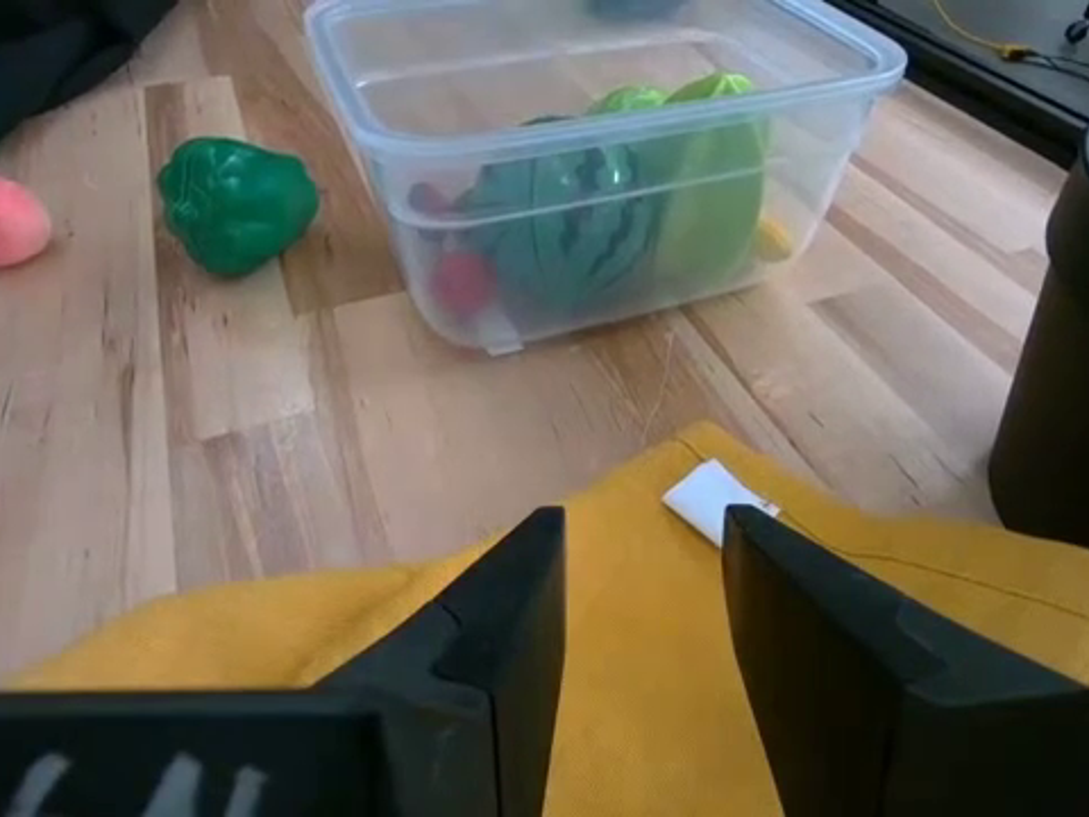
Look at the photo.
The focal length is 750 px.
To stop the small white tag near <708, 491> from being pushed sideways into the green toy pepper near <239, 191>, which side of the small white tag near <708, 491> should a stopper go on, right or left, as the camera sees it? left
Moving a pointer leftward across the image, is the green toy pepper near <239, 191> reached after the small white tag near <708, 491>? yes
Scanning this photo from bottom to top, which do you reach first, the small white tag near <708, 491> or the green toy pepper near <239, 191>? the small white tag
